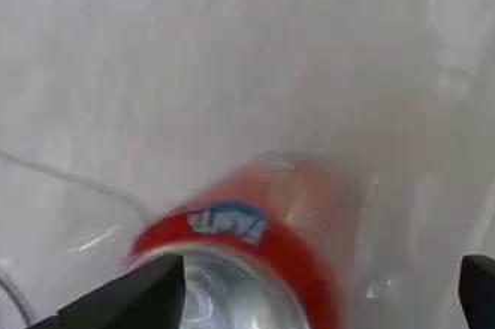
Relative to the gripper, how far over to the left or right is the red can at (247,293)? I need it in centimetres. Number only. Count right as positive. -1.9
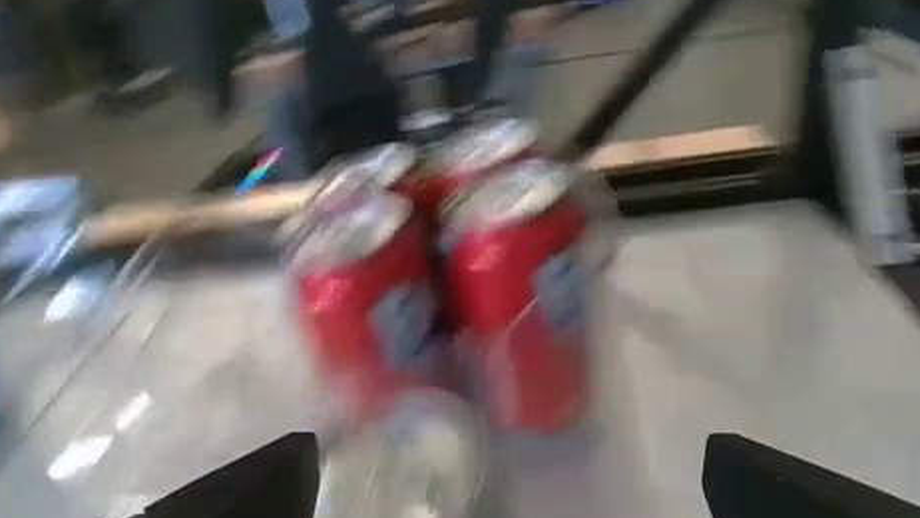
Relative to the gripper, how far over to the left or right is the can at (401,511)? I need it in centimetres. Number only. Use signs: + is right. -2.6
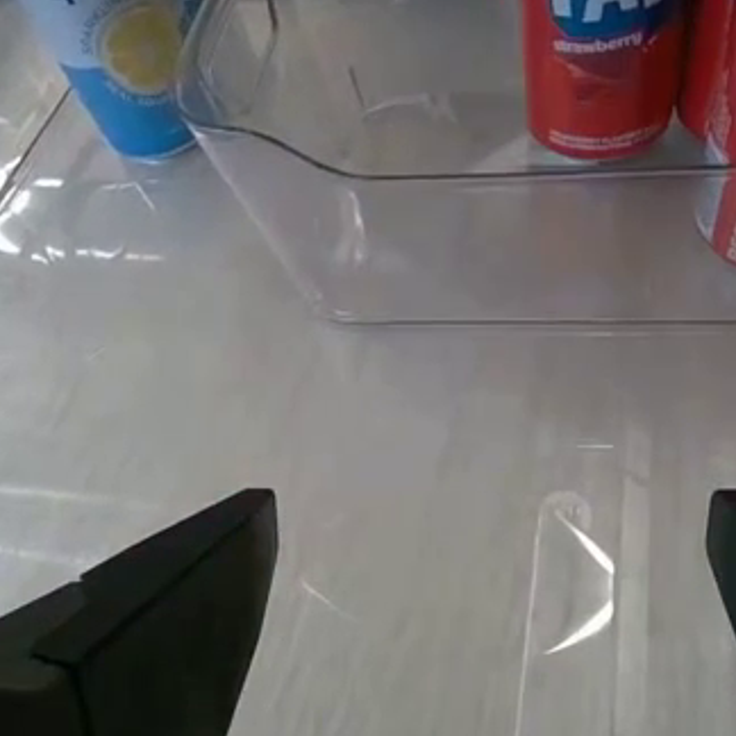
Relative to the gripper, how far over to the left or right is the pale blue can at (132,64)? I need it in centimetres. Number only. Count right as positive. -15.1
